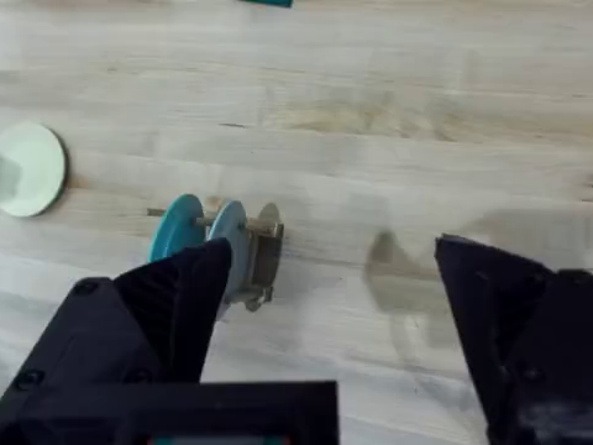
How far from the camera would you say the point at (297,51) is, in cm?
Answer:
48.2 centimetres.
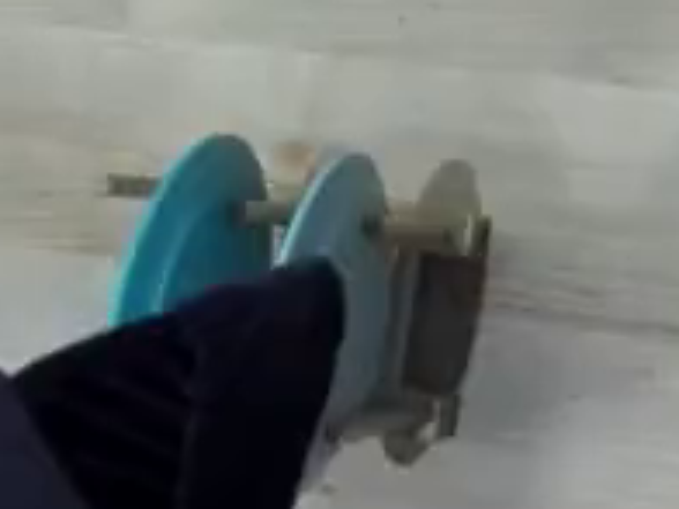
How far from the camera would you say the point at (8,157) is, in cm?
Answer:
56.7 centimetres.
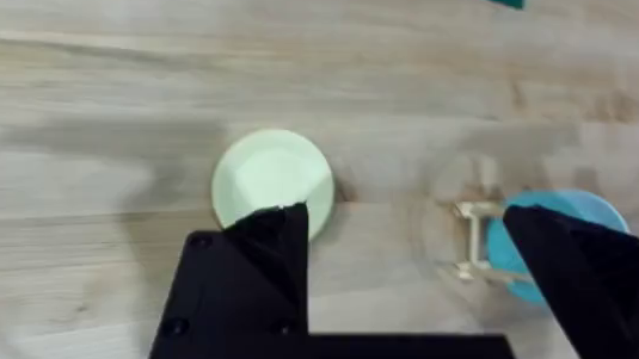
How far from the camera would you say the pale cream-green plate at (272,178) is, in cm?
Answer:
40.4 centimetres.
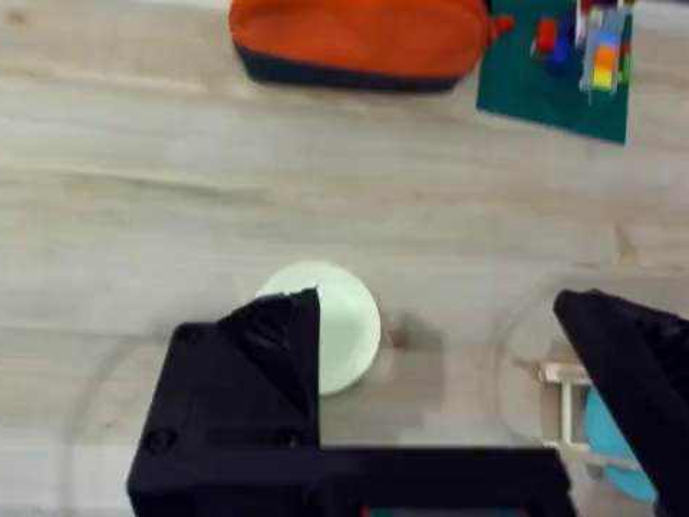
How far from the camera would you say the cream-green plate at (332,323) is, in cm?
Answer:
45.8 centimetres.
